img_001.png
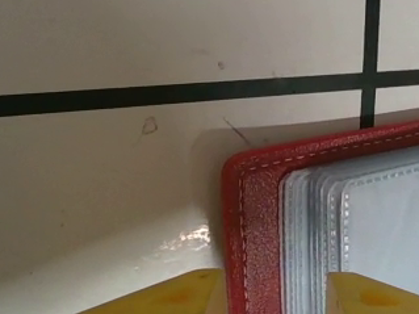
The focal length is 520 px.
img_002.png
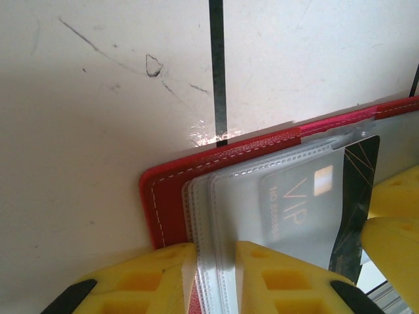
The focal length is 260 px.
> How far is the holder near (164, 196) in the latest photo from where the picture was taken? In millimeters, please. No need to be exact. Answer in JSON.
{"value_mm": 77}
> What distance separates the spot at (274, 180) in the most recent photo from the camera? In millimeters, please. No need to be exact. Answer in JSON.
{"value_mm": 91}
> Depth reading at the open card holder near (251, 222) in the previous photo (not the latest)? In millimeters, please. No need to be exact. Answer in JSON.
{"value_mm": 115}
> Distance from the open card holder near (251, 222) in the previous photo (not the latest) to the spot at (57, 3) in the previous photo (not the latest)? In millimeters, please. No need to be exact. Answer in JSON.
{"value_mm": 59}
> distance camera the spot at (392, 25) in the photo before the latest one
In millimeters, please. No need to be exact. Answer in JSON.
{"value_mm": 116}
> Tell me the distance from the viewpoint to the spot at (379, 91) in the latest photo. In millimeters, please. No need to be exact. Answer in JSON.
{"value_mm": 107}
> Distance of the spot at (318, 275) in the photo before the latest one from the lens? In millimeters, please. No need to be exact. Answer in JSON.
{"value_mm": 119}
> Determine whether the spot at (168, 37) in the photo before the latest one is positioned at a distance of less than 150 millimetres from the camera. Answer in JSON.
{"value": true}
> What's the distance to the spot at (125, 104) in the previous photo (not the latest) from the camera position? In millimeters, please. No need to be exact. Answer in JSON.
{"value_mm": 104}
